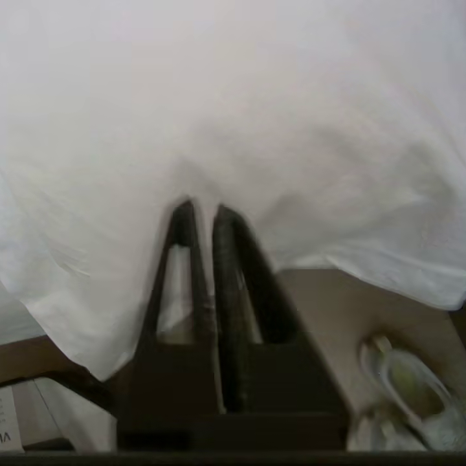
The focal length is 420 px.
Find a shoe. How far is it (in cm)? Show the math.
Location: (441, 419)
Edges: (404, 417), (443, 384)
Size in pixels = sqrt((443 - 404)^2 + (417 - 384)^2) = 51 px
Actual size ≈ 9.3 cm
Distance from the camera = focal length * actual size / size in pixels = 420 * 9.3 / 51 = 76.6 cm
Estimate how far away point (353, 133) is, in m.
0.259
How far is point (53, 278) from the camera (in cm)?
34.6
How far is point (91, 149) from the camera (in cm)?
27.4
